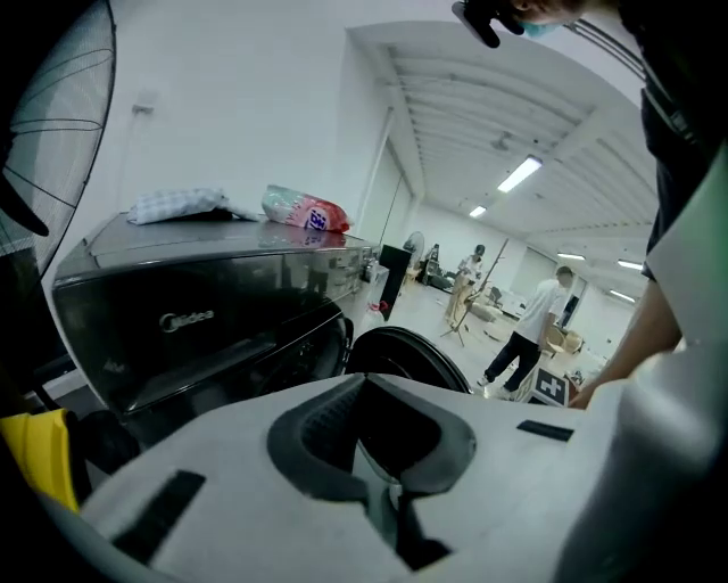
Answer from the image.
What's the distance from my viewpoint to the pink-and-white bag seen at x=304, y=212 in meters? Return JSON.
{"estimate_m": 0.44}
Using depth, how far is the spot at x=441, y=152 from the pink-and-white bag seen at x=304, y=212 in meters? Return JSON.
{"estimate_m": 3.38}
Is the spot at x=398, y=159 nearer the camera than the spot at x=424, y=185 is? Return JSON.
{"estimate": true}
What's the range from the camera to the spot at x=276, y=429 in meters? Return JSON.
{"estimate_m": 0.05}
